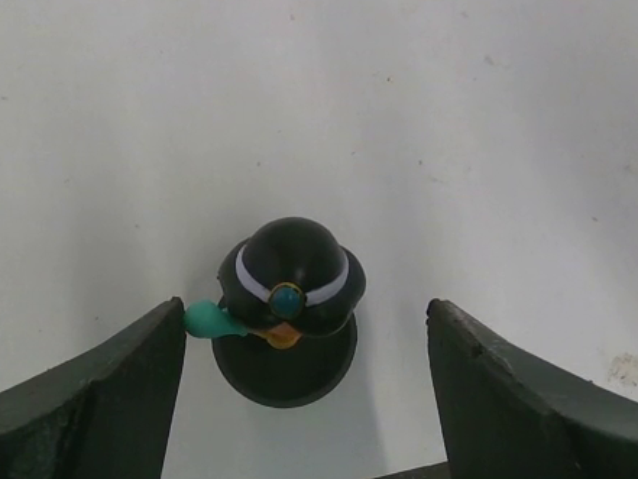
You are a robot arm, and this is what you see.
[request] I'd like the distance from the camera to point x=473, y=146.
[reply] 20.6 centimetres
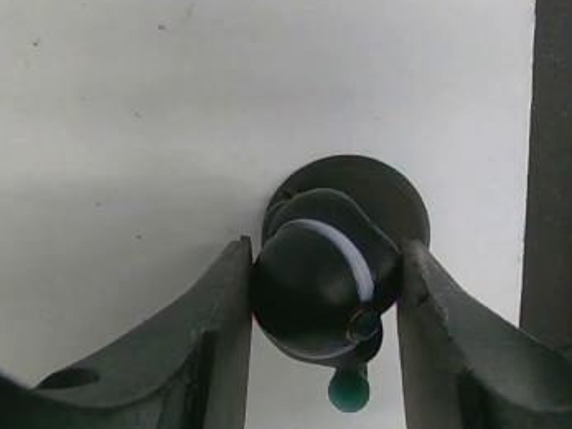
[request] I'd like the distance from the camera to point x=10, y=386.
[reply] 4.2 centimetres
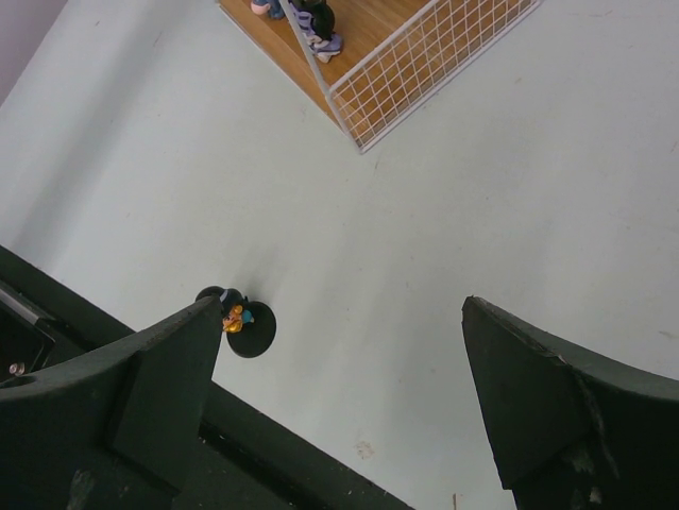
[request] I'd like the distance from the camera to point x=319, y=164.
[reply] 37.2 centimetres
